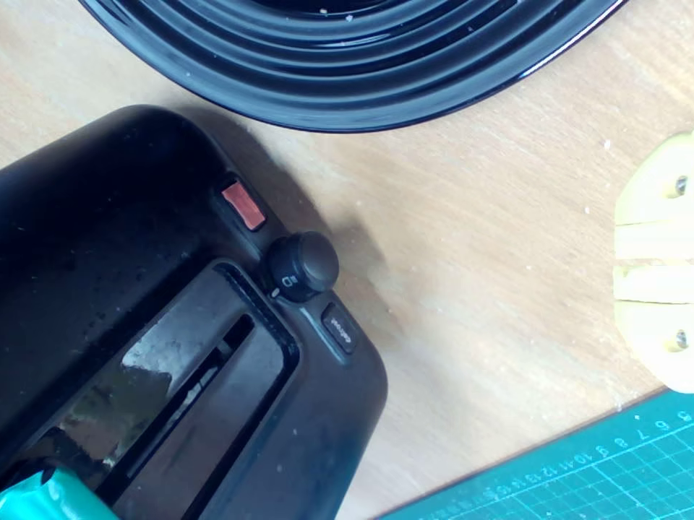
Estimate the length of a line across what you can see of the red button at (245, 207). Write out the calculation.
Real span ≈ 2.6 cm
Opposite edges: (229, 186), (259, 225)
Apparent span = √((259 − 229)² + (225 − 186)²) = 49 px
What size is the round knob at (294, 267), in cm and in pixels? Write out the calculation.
Real span ≈ 3.7 cm
Opposite edges: (272, 279), (334, 249)
Apparent span = √((334 − 272)² + (279 − 249)²) = 69 px
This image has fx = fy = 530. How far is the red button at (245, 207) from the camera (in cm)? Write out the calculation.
Distance = focal length × real span ÷ apparent span = 530 × 2.6 ÷ 49 = 28.1 cm
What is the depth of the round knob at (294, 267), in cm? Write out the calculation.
Distance = focal length × real span ÷ apparent span = 530 × 3.7 ÷ 69 = 28.4 cm
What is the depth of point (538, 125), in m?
0.250
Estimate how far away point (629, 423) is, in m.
0.312
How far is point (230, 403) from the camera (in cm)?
23.8
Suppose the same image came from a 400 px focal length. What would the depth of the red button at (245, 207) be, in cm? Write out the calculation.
Distance = focal length × real span ÷ apparent span = 400 × 2.6 ÷ 49 = 21.2 cm
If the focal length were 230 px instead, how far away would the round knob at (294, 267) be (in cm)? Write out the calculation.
Distance = focal length × real span ÷ apparent span = 230 × 3.7 ÷ 69 = 12.3 cm
